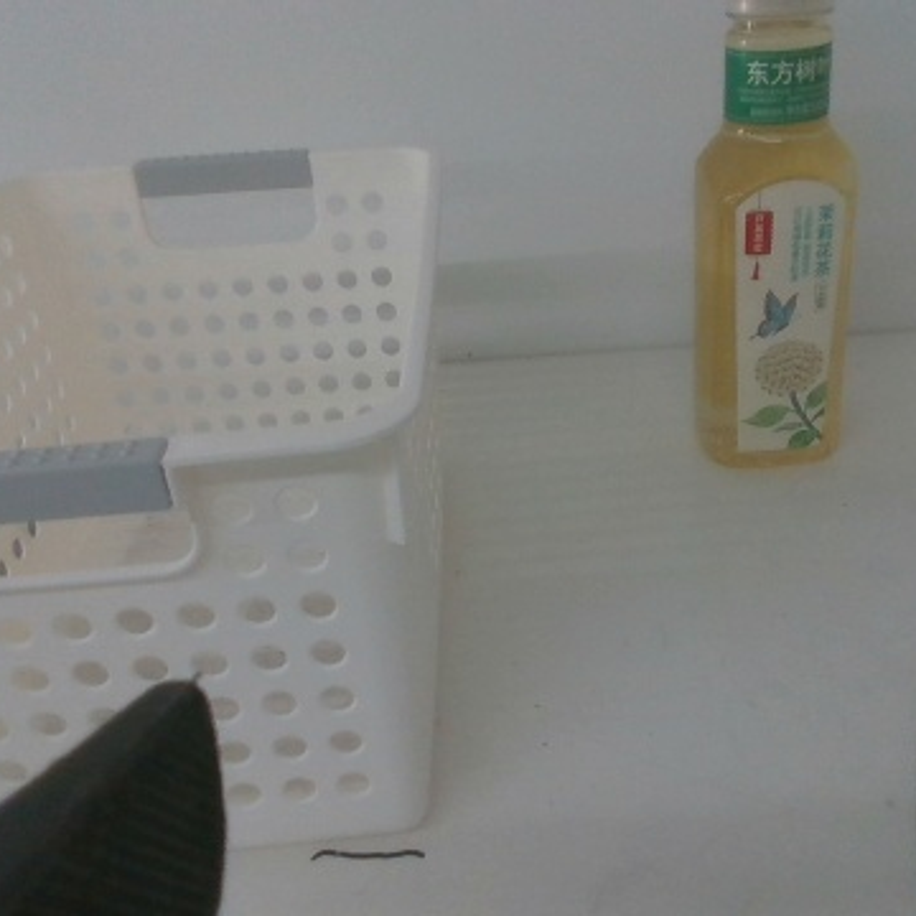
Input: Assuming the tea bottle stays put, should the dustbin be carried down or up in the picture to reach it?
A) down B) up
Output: B)
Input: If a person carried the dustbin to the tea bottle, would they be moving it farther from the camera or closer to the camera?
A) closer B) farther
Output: B)
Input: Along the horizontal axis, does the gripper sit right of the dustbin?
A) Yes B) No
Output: A)
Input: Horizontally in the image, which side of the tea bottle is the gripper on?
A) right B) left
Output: B)
